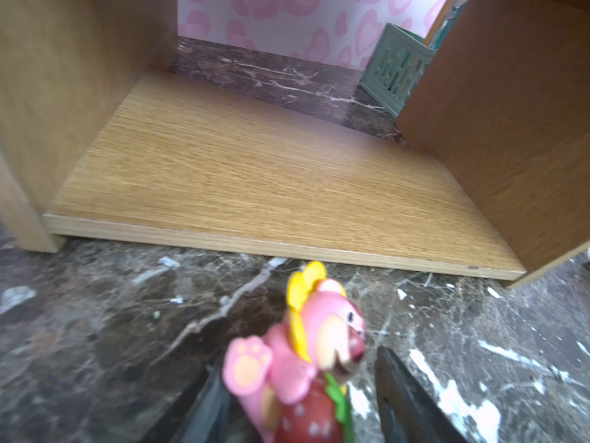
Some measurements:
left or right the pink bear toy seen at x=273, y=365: left
